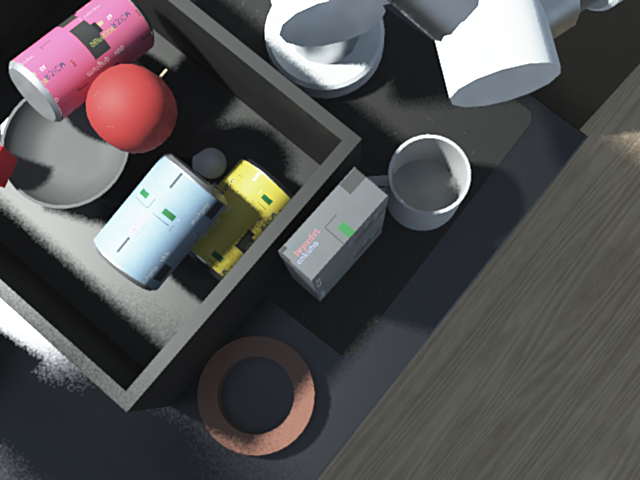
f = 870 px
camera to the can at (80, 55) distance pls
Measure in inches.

30.0in.

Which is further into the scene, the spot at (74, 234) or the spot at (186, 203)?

The spot at (74, 234).

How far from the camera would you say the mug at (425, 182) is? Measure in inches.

35.5in.

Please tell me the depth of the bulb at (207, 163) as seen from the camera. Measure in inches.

34.7in.

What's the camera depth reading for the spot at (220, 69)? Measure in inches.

33.9in.

